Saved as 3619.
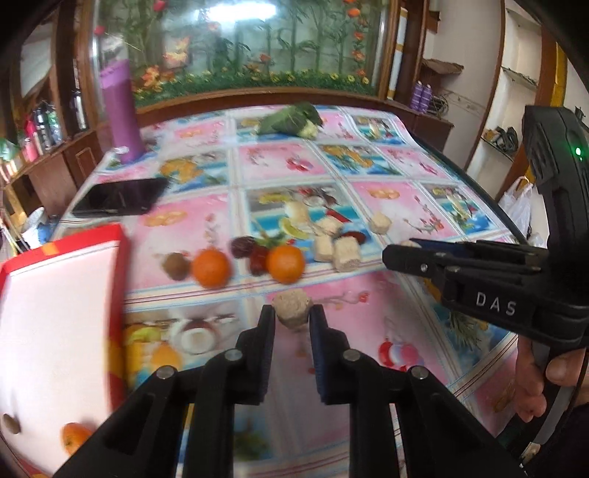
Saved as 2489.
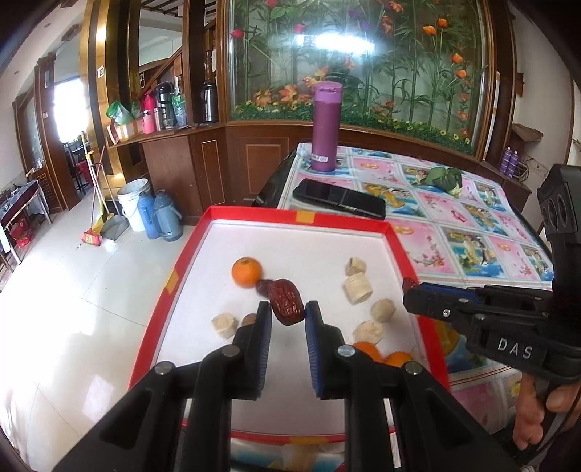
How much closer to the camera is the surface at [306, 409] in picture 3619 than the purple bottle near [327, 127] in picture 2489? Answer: 317 millimetres
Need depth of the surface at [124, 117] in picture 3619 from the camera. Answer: 275 millimetres
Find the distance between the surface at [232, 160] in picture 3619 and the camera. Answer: 326 millimetres
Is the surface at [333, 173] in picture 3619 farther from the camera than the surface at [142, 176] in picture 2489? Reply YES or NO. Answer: NO
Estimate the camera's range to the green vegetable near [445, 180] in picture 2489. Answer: 461 millimetres
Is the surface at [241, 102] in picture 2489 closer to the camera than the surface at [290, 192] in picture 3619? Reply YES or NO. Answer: NO
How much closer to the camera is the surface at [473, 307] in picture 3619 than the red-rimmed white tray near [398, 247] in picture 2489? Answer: 198 millimetres
